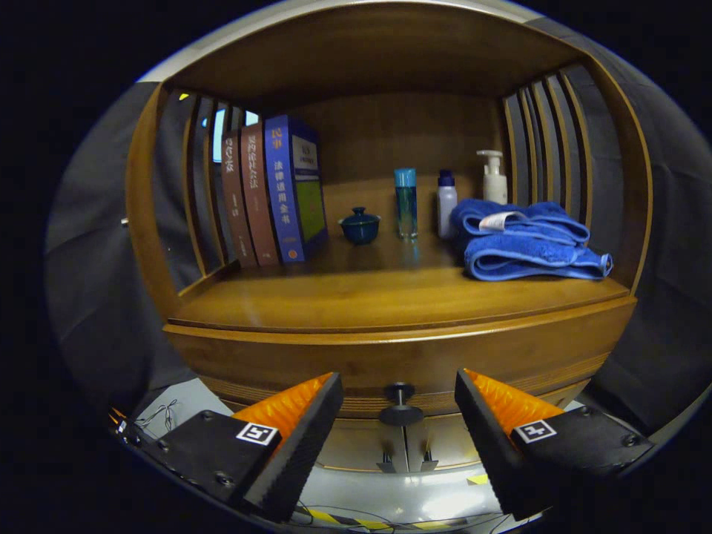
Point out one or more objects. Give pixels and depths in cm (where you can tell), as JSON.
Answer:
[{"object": "dark blue lidded cup", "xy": [360, 225], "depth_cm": 38.2}, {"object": "blue bottle", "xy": [406, 202], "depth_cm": 38.5}, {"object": "dark round knob", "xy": [400, 404]}, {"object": "pump bottle", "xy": [493, 179], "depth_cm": 35.1}, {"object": "wooden countertop", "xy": [394, 297], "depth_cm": 21.7}, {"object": "white bottle", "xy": [446, 202], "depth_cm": 37.2}]

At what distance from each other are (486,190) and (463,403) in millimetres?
400

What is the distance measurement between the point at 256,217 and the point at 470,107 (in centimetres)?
49.4

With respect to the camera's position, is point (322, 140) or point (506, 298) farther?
point (322, 140)

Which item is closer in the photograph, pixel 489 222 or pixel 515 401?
pixel 515 401

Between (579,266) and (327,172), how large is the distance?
480 mm

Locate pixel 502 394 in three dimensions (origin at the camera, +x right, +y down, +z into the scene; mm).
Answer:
(69, 73, 87)

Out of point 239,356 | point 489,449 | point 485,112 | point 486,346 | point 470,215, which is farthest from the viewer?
point 485,112

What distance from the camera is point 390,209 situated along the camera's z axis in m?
0.488

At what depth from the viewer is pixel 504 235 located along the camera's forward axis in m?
0.205

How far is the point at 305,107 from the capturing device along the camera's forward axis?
419 mm

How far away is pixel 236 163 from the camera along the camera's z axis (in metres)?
0.310

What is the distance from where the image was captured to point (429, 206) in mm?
472

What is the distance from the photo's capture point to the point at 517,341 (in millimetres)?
150

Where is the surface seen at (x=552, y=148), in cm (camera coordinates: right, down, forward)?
(29.5, -22.5, 24.1)

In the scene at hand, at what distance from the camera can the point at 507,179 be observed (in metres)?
0.396

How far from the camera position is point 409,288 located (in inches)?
9.06

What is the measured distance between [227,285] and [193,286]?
5.2 cm
